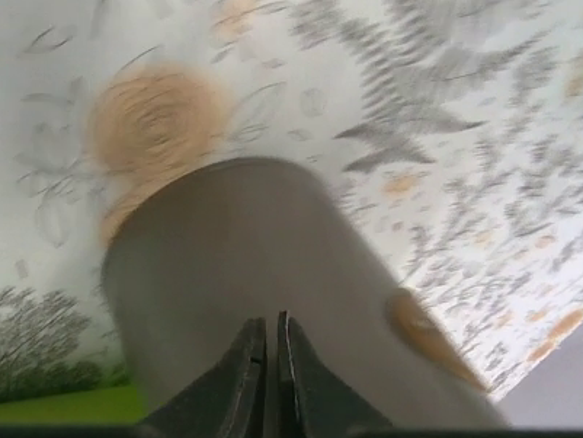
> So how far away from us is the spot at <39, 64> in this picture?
15.7 cm
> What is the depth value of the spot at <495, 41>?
23.1 cm
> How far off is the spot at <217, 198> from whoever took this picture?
19.8 cm
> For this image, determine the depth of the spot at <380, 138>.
23.9 cm
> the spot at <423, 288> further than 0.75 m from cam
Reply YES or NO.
NO
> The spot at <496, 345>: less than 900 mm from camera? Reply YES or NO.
YES
